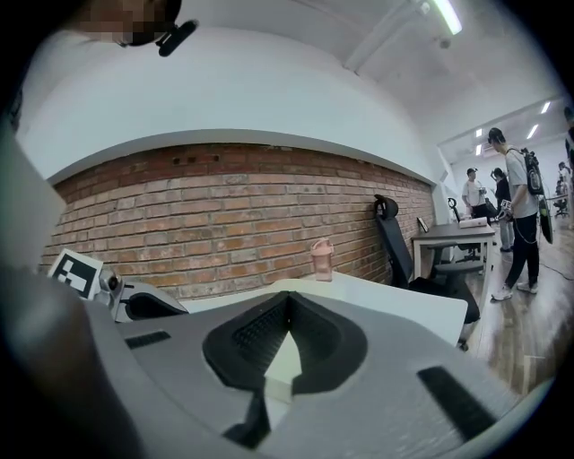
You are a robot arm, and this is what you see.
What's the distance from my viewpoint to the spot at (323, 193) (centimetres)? Approximately 75.7cm
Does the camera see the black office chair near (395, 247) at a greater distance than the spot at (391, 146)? No
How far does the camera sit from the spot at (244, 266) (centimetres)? Approximately 55.6cm
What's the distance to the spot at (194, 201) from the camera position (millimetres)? Approximately 511mm
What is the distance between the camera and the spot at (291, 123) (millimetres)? Approximately 568mm
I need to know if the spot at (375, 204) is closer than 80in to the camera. Yes
